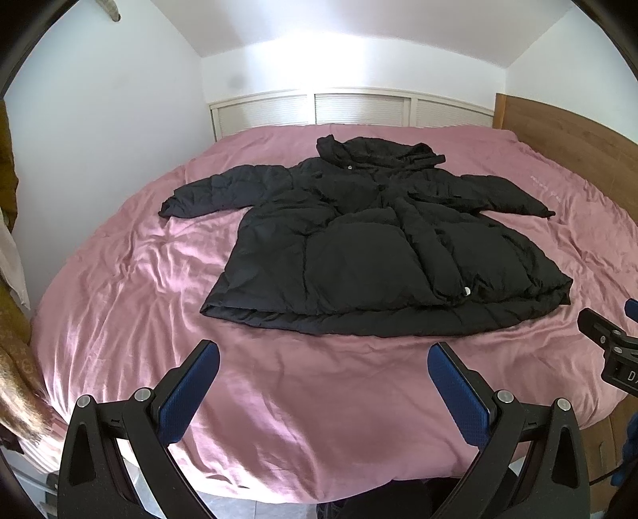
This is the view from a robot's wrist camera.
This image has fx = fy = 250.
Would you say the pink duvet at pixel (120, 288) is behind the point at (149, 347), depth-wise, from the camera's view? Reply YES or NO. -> YES.
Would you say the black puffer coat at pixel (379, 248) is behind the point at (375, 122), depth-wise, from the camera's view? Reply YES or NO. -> NO.
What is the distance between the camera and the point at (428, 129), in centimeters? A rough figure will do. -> 122 cm or so.
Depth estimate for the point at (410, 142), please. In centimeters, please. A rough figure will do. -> 108 cm or so.
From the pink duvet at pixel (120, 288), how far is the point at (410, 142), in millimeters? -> Around 1312 mm, point to point.
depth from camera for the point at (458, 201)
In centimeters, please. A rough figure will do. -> Roughly 48 cm.
